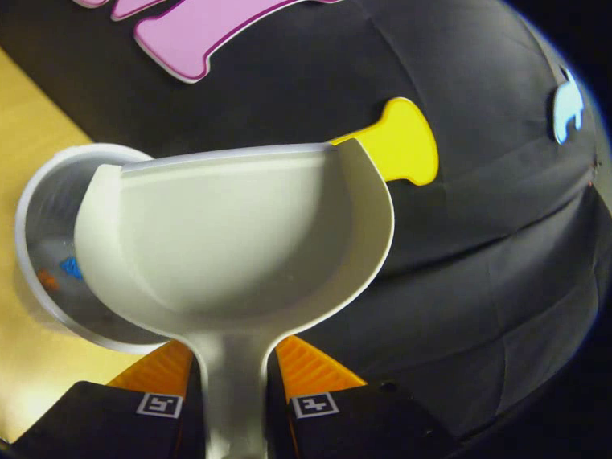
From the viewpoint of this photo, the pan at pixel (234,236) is 0.154 m away.
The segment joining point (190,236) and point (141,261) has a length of 0.039 m.
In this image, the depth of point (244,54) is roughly 0.266 m.
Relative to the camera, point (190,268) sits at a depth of 0.145 m.
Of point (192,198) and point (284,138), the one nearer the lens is point (192,198).
